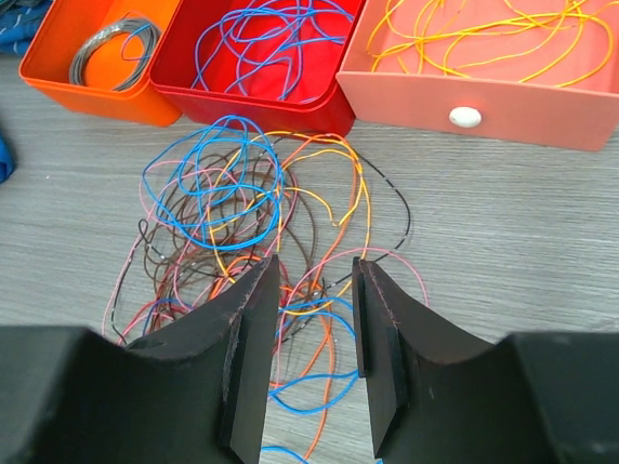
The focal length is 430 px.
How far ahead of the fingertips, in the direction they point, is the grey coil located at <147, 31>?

387 millimeters

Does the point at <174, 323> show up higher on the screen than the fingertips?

No

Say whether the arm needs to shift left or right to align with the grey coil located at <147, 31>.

Left

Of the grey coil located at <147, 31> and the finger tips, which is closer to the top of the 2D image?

The grey coil located at <147, 31>

